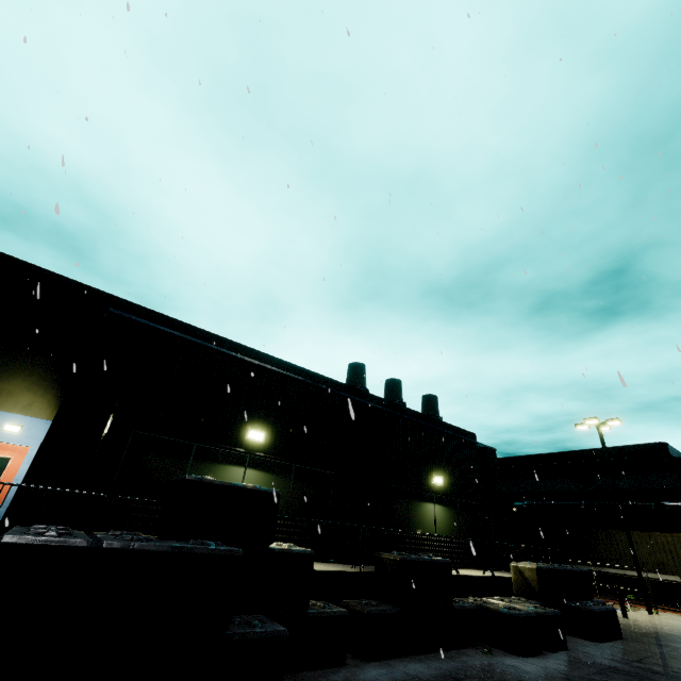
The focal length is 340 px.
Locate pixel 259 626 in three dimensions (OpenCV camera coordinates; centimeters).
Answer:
(-124, 436, 520)

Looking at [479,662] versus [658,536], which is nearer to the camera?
[479,662]

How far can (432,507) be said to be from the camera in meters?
13.3

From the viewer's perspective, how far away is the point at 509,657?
807cm

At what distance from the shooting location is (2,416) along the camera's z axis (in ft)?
41.0

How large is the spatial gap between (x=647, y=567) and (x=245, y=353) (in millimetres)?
29531

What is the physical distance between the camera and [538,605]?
32.0ft

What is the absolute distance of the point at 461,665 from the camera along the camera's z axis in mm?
7164

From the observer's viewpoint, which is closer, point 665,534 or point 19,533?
point 19,533

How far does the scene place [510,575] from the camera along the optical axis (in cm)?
1251

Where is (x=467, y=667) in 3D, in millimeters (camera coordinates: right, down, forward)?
(2643, 6802, 7078)

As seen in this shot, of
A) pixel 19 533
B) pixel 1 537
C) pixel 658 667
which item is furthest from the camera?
pixel 658 667

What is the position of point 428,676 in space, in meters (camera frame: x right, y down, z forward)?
(1.65, 6.32, 6.41)

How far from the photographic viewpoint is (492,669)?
7105 mm

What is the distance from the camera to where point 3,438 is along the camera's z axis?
12312 mm

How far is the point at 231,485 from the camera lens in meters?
6.38

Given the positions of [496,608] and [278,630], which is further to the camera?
[496,608]

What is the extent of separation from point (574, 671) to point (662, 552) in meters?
22.7

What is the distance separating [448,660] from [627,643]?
7842 mm

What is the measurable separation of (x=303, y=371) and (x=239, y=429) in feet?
36.0

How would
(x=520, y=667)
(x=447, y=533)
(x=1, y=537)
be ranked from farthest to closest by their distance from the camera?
(x=447, y=533) > (x=520, y=667) > (x=1, y=537)

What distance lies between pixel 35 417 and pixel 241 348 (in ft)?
28.5

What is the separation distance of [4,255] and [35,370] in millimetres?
4753
